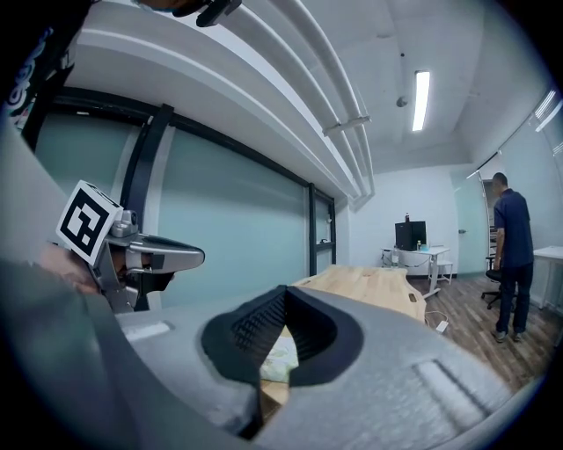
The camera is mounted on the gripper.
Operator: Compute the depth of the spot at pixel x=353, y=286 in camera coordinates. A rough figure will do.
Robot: The distance from the camera to the spot at pixel x=353, y=286 is 76 centimeters.
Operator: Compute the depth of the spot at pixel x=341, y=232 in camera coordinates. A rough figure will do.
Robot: The distance from the camera to the spot at pixel x=341, y=232 is 229 centimeters.
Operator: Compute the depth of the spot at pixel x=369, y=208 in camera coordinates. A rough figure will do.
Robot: The distance from the camera to the spot at pixel x=369, y=208 is 279 centimeters.
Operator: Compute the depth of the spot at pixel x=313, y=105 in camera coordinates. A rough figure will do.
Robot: The distance from the camera to the spot at pixel x=313, y=105 is 76 centimeters.
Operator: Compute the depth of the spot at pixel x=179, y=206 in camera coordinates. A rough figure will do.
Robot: The distance from the camera to the spot at pixel x=179, y=206 is 64 centimeters.
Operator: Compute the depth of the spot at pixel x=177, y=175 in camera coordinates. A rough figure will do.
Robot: The distance from the camera to the spot at pixel x=177, y=175 is 63 centimeters.
